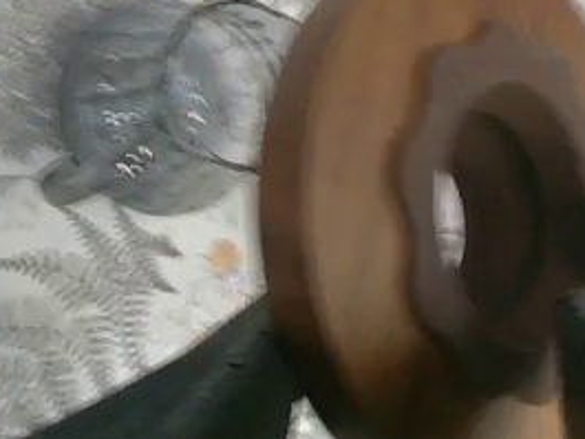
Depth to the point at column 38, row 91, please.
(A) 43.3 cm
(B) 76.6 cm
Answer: (A) 43.3 cm
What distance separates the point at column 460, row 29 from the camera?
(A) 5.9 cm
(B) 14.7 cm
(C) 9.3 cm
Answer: (B) 14.7 cm
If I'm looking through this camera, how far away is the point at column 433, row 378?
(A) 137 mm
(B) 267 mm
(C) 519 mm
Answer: (A) 137 mm
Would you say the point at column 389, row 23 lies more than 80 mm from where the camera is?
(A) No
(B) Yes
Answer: (B) Yes
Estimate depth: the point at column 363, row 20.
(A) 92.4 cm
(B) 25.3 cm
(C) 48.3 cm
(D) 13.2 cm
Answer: (D) 13.2 cm
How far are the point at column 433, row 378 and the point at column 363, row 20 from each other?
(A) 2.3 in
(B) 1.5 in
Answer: (A) 2.3 in
